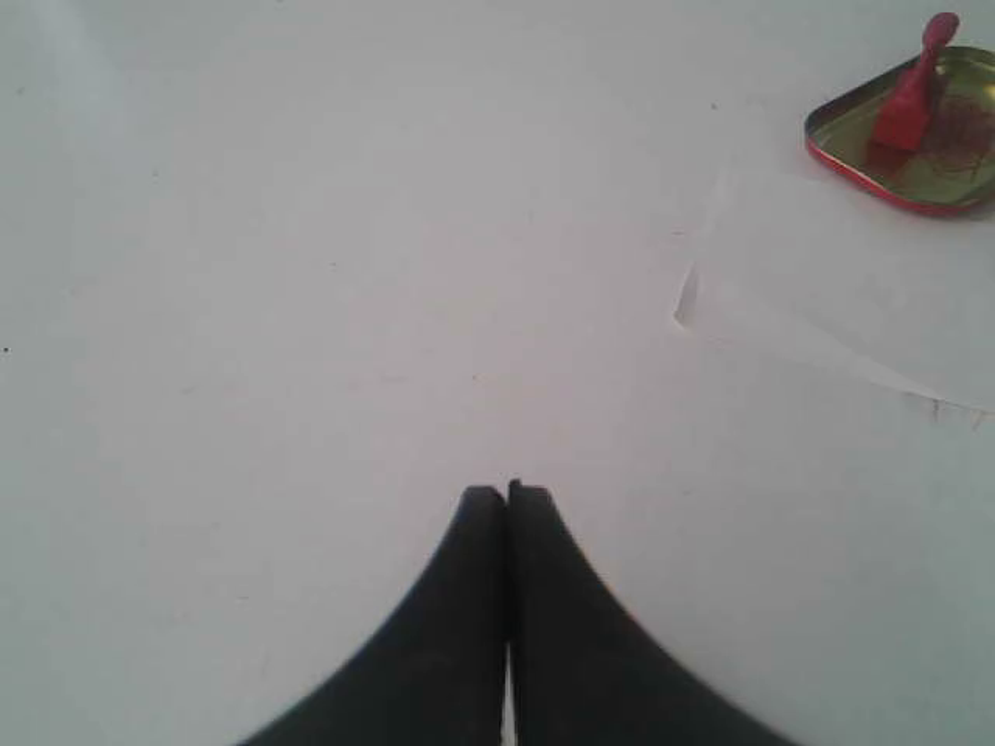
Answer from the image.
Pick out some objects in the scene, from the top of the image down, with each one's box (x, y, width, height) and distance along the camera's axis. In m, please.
- red brush: [872, 12, 87, 139]; 0.348 m
- red metal tray: [805, 47, 190, 167]; 0.343 m
- white paper sheet: [675, 171, 320, 241]; 0.304 m

